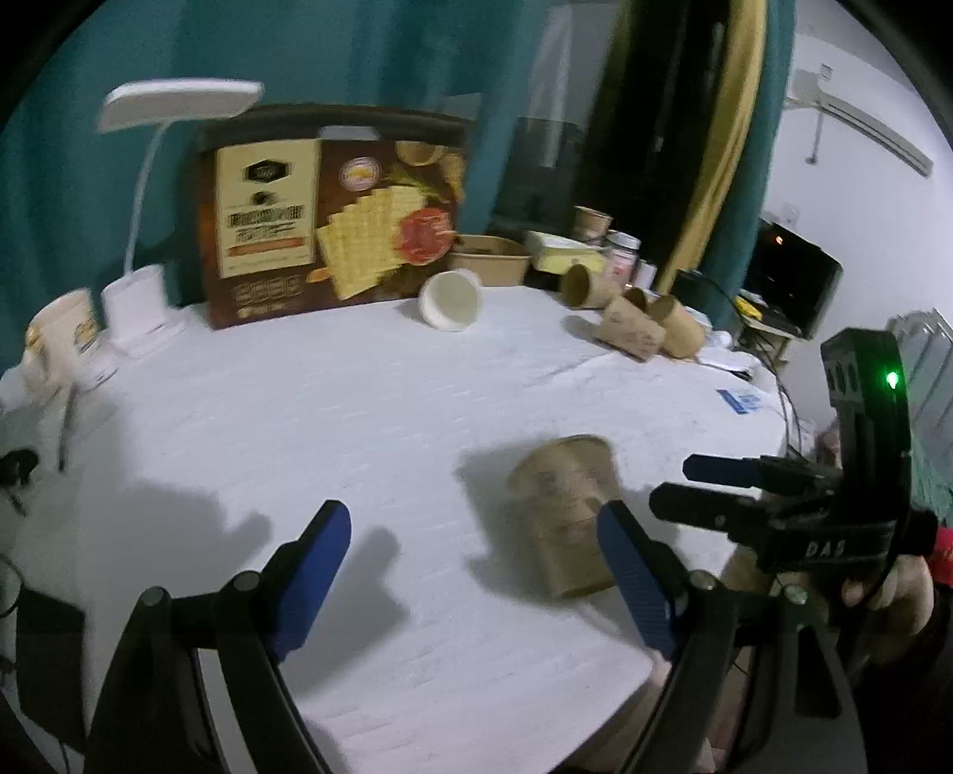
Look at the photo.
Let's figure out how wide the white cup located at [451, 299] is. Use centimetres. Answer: The white cup located at [451, 299] has a width of 7.7cm.
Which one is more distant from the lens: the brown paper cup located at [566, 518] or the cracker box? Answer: Between the brown paper cup located at [566, 518] and the cracker box, the object deeper in the scene is the cracker box.
